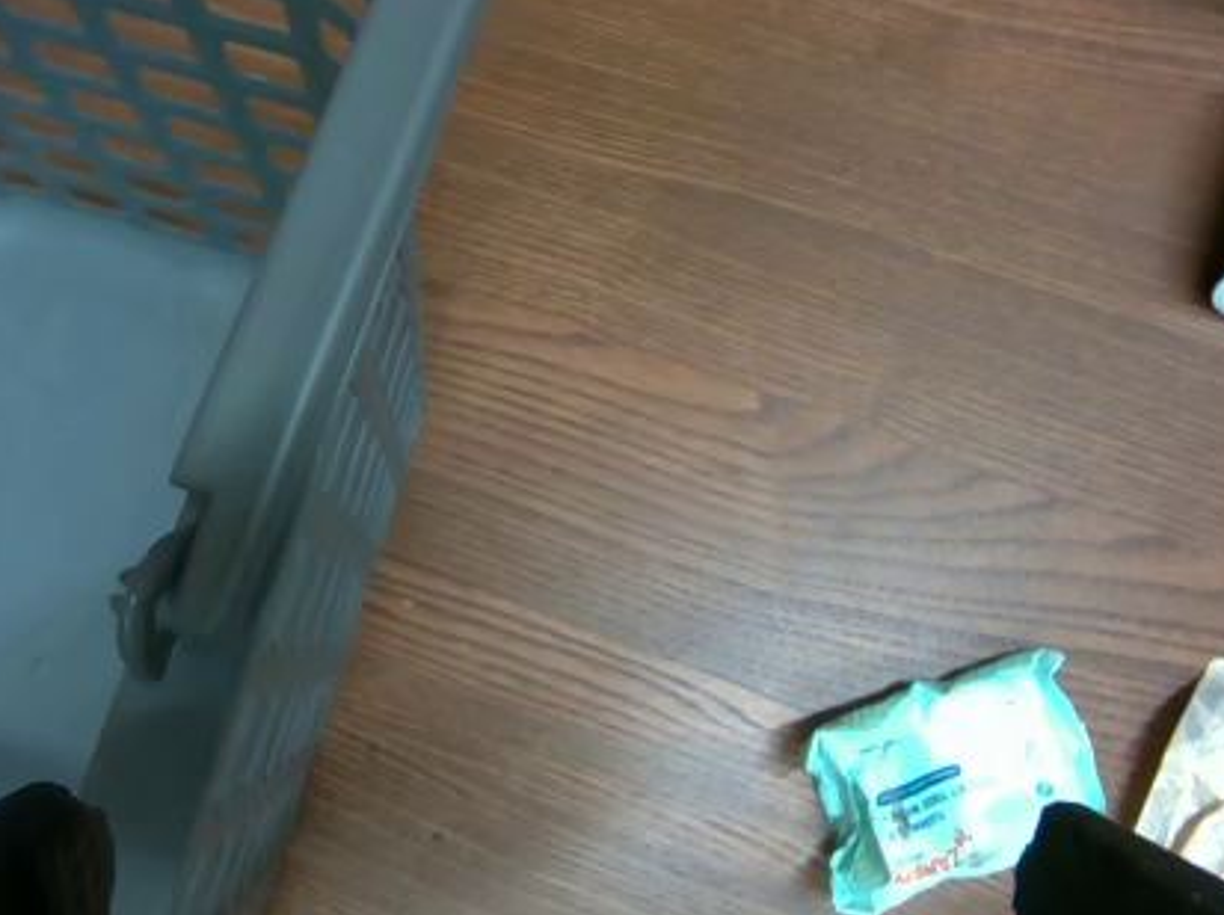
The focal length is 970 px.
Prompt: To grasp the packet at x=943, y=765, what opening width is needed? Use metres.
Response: Close to 0.074 metres.

